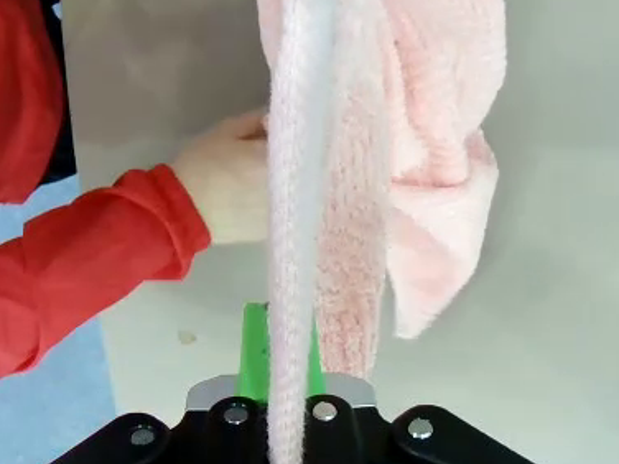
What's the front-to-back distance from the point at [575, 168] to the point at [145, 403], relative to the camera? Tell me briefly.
Something like 180 millimetres.
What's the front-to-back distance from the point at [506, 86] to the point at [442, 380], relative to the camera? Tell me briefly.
Something like 100 millimetres.
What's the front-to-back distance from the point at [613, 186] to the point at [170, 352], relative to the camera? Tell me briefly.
Something like 149 millimetres.
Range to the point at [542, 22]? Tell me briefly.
Depth: 431 millimetres.
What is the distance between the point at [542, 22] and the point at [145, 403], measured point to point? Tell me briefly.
~560 millimetres
